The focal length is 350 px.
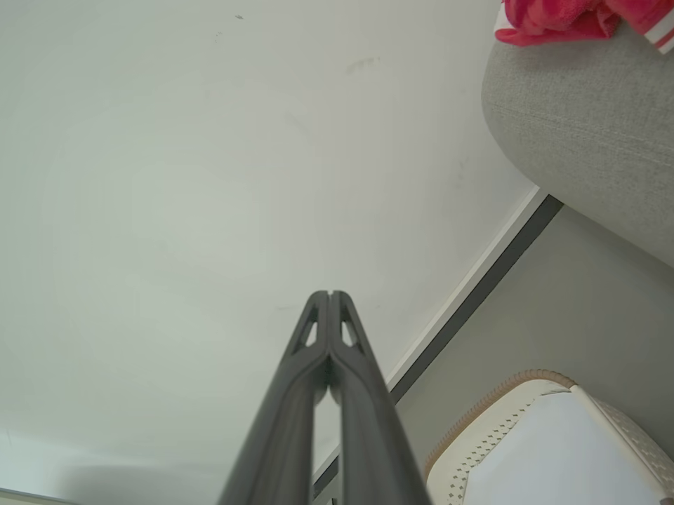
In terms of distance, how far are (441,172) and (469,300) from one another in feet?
0.905

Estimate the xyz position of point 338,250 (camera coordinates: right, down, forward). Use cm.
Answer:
(0.1, -0.4, 61.4)

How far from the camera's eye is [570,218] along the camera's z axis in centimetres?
59.0

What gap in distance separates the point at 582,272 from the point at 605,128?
1.299ft

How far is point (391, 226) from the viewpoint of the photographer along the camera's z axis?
0.603 m

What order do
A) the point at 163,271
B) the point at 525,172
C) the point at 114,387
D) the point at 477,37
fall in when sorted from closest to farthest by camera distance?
the point at 525,172
the point at 477,37
the point at 163,271
the point at 114,387

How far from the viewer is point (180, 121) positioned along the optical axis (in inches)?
19.38

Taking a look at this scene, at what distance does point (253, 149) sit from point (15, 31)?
1.052 ft

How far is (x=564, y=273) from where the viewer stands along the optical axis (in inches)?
22.09

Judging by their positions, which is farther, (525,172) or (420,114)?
(420,114)

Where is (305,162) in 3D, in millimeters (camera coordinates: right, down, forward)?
(-50, -137, 536)

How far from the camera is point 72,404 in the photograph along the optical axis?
28.79 inches

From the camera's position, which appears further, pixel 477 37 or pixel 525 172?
pixel 477 37

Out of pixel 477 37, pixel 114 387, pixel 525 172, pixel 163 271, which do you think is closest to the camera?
pixel 525 172

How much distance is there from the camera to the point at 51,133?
480 mm

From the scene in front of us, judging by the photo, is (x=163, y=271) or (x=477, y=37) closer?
(x=477, y=37)

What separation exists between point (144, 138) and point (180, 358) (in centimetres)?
43.4

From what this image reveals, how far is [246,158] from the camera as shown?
524 mm

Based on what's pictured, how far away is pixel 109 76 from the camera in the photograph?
457mm

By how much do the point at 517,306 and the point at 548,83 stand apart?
17.70 inches

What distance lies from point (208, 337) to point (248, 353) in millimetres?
90

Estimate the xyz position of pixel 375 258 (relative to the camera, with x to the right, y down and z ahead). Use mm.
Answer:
(68, 11, 630)

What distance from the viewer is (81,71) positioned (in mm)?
451
